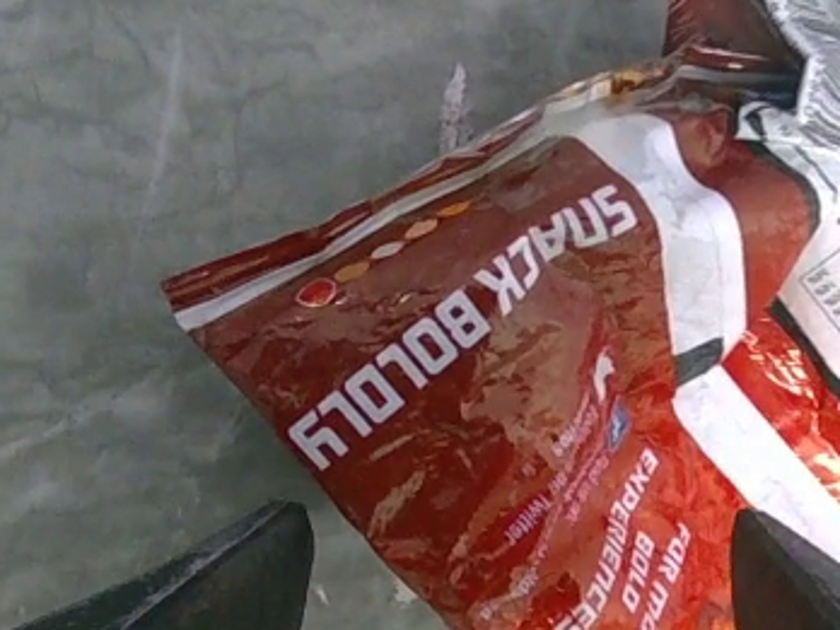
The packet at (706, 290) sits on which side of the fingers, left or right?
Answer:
Right, as far as I can tell.
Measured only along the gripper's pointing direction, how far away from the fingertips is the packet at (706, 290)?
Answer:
4.3 cm ahead.
